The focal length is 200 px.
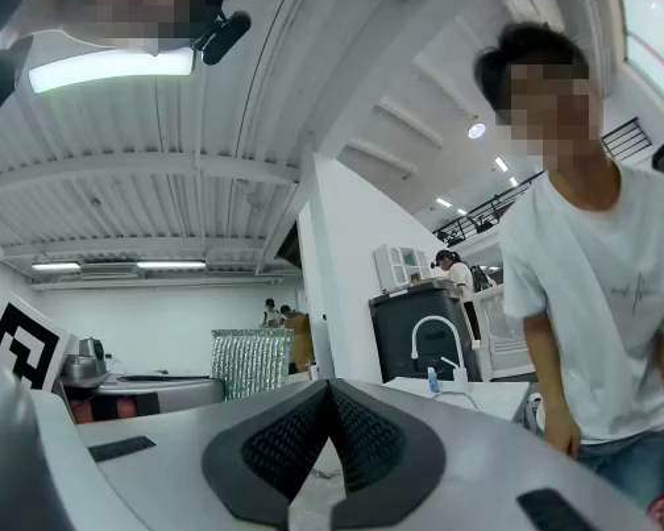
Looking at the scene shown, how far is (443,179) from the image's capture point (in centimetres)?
498.4

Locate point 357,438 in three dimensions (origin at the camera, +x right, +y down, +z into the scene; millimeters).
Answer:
(12, 78, 71)

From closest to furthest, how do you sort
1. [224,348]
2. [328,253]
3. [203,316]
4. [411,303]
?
[224,348] < [411,303] < [328,253] < [203,316]

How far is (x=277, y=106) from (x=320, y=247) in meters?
1.183

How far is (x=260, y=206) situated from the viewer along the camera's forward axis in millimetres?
2449

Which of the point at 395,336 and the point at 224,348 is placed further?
the point at 395,336

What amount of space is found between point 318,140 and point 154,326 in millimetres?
4054

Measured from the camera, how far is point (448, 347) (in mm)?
969

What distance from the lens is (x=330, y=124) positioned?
4.587ft

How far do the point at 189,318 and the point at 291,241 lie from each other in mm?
2497

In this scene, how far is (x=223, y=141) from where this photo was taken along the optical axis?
1506mm

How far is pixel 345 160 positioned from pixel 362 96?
12.769 feet

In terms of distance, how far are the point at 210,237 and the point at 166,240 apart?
2.249 feet

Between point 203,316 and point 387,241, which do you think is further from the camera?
point 203,316

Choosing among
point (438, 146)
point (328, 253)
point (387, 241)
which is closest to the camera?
point (328, 253)

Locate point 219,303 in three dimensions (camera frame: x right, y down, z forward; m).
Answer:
(-2.223, 0.728, 3.556)

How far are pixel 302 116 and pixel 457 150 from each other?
197.84 inches

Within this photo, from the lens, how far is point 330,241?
4.400ft

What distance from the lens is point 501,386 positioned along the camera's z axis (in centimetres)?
54.1

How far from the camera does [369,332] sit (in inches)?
49.25

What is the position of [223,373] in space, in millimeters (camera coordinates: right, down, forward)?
(-99, 97, 151)

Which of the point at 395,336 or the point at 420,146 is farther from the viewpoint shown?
the point at 420,146

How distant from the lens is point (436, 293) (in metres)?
1.081
